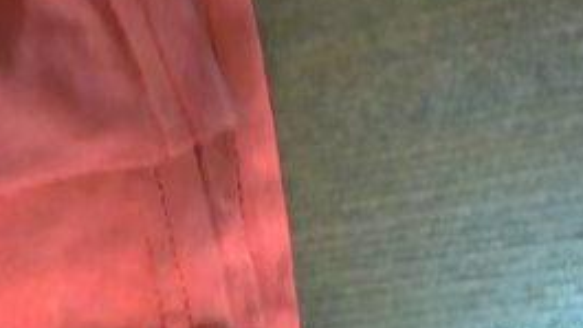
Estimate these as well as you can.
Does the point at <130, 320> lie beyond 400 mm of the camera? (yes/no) No.
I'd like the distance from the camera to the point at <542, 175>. 150 mm.
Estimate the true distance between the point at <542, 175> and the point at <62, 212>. 98 mm.
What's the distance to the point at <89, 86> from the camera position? 135 mm.
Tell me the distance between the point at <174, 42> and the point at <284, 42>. 24 mm.
